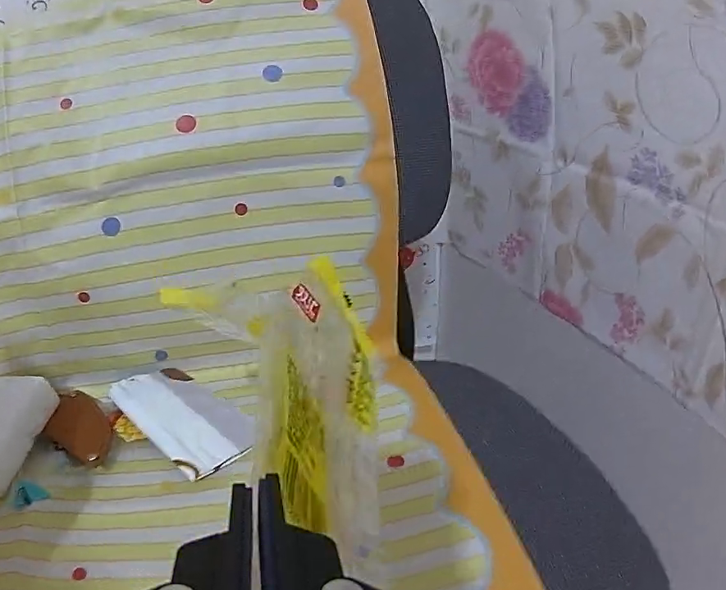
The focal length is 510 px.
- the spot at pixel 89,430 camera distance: 32.2 cm
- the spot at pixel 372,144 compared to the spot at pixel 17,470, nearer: the spot at pixel 17,470
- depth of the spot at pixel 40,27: 31.0 cm
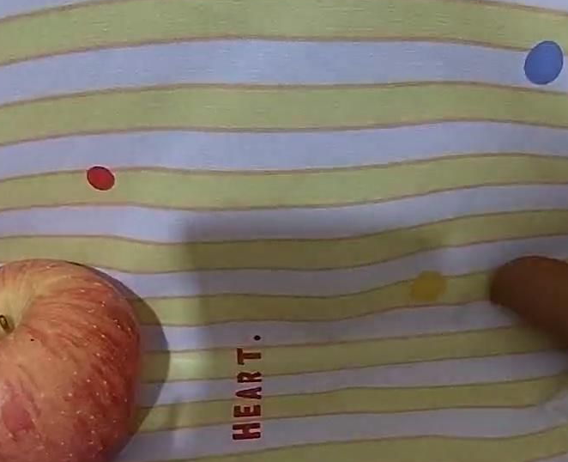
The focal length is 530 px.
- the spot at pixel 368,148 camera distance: 15.6 cm
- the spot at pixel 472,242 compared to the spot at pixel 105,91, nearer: the spot at pixel 105,91
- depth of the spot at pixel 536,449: 15.3 cm
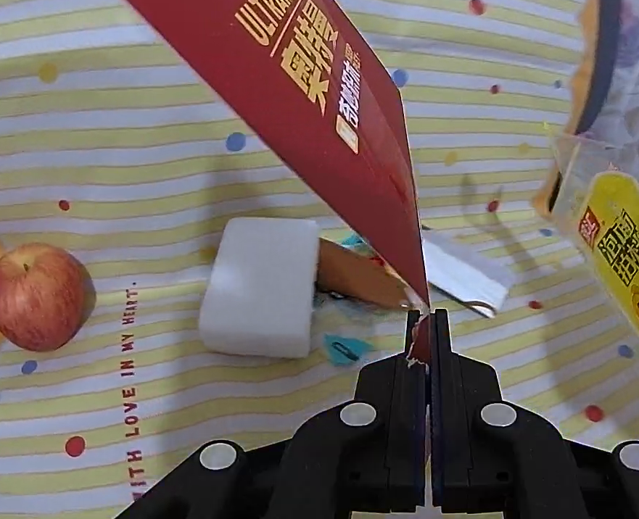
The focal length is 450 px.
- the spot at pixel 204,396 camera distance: 26.0 cm
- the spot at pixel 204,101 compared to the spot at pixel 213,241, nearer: the spot at pixel 204,101
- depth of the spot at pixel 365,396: 9.1 cm
